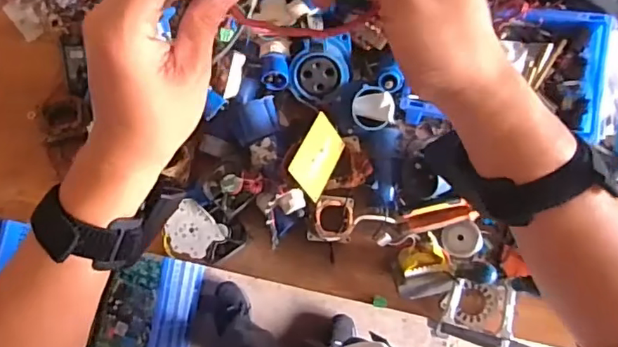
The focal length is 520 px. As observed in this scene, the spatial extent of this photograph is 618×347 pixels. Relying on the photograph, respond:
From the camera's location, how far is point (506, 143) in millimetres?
289

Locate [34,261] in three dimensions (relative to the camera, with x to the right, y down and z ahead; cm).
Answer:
(-16.1, 5.2, 30.5)

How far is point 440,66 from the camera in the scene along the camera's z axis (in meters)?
0.271

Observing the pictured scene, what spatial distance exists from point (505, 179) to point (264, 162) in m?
0.558

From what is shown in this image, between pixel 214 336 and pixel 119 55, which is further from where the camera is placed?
pixel 214 336

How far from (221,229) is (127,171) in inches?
23.44

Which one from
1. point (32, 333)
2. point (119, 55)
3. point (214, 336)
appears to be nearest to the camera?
point (119, 55)

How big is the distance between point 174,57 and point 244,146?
0.560 m

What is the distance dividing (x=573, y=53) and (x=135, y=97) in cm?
83.2

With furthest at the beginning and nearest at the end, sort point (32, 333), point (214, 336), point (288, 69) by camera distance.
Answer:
point (214, 336) → point (288, 69) → point (32, 333)

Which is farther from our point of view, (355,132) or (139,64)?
(355,132)

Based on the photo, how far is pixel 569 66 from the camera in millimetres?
875

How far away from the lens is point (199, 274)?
5.071ft

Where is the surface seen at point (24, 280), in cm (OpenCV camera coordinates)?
(-16.6, 6.3, 30.5)

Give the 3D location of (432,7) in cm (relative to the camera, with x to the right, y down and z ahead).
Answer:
(6.0, -8.2, 25.7)

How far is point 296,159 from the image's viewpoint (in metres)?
0.784

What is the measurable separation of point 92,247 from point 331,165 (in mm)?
560

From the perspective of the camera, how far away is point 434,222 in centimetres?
88.1

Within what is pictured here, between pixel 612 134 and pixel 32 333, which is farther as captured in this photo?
pixel 612 134

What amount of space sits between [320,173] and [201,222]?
216 mm

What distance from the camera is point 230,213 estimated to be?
2.829 ft

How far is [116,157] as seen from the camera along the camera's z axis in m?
0.293

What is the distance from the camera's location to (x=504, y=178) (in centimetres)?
31.2
